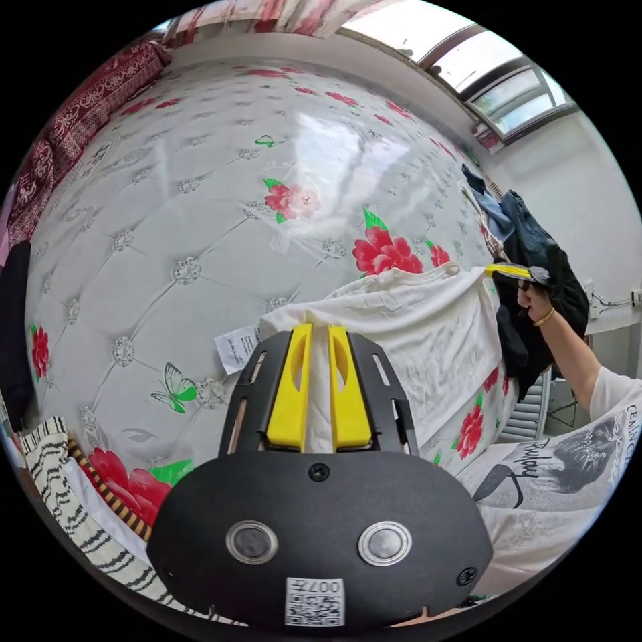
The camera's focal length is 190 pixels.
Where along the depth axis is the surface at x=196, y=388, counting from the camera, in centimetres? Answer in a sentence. Measured from the camera, the surface at x=196, y=388 is 15.1 centimetres away.
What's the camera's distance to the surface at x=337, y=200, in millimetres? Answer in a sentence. The surface at x=337, y=200 is at a depth of 247 millimetres.
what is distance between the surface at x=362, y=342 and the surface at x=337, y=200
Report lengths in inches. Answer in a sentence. The surface at x=362, y=342 and the surface at x=337, y=200 sit about 9.6 inches from each other.
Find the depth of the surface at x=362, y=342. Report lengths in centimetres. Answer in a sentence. From the viewpoint of this photo, the surface at x=362, y=342 is 10.6 centimetres away.
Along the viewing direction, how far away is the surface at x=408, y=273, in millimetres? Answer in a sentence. The distance between the lens and the surface at x=408, y=273 is 262 millimetres.
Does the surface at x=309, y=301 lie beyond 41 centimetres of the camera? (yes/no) no
